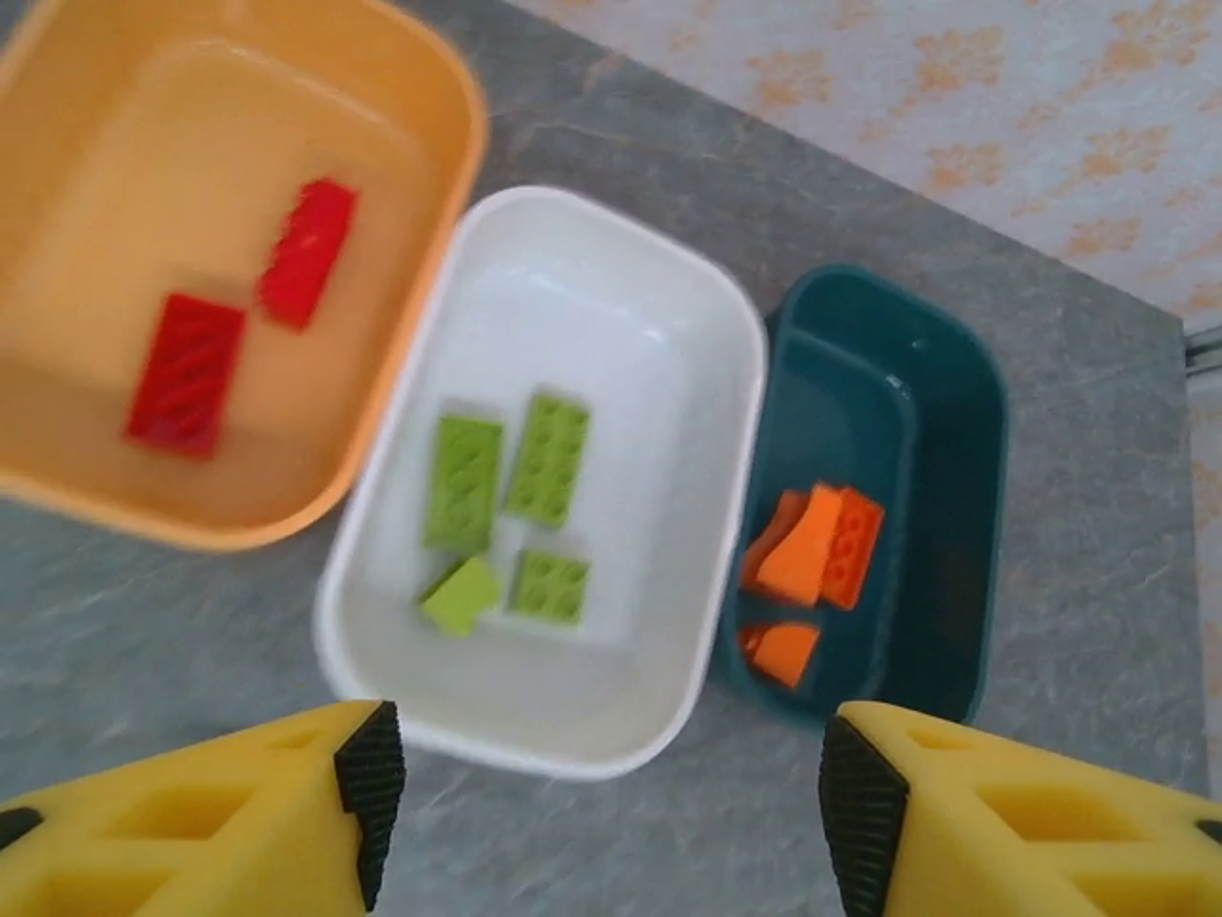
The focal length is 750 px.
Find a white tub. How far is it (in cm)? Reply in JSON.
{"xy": [566, 297], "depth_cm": 40.3}
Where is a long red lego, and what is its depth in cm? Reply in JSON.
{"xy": [193, 358], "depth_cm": 30.7}
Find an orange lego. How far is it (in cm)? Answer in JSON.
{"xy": [791, 572], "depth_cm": 39.4}
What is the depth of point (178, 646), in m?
0.309
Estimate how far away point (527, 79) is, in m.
0.424
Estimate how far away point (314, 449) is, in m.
0.340
